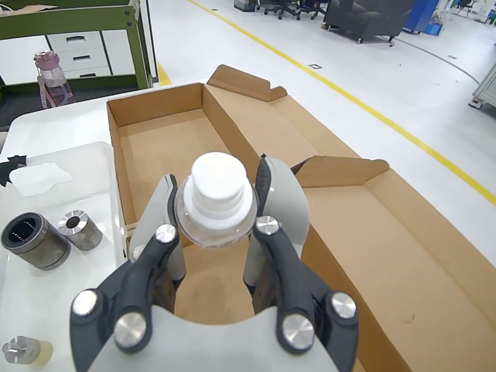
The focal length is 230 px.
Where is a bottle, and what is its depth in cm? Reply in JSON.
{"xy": [56, 93], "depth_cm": 84.5}
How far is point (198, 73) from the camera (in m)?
2.046
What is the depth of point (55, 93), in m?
0.843
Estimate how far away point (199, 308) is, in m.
0.271
